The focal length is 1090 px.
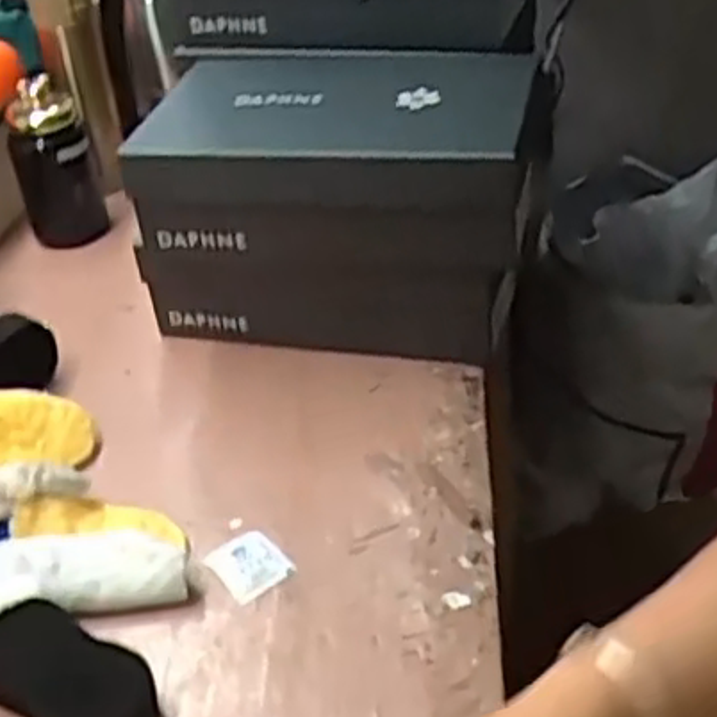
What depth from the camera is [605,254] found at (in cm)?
111.5

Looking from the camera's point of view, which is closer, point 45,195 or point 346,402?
point 346,402

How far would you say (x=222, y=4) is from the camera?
3.079 feet

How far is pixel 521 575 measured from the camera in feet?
3.579

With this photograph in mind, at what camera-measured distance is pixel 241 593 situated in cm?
69.7

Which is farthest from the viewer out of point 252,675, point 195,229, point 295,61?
point 295,61

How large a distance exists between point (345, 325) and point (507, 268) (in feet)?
0.445

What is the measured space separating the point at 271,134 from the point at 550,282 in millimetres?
365

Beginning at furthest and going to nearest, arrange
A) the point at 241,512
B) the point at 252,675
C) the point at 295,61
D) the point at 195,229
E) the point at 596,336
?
the point at 596,336 → the point at 295,61 → the point at 195,229 → the point at 241,512 → the point at 252,675

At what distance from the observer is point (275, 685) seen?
2.065 ft

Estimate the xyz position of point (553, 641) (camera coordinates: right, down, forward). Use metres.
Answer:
(0.194, 0.281, 1.093)

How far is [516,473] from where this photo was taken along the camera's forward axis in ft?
3.574

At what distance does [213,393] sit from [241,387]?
0.024 m

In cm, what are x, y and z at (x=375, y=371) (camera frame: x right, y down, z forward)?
(1.3, 1.1, 86.3)

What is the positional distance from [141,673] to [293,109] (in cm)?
43.9

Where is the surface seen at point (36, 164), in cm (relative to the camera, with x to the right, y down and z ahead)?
(-31.3, -18.8, 104.6)

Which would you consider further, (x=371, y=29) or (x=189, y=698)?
(x=371, y=29)

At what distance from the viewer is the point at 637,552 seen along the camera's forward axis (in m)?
1.115

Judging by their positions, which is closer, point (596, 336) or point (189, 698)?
point (189, 698)

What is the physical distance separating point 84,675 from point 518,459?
0.559 m

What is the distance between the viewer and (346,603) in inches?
26.87

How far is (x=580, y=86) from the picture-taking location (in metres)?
1.220

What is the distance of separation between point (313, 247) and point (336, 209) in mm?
34
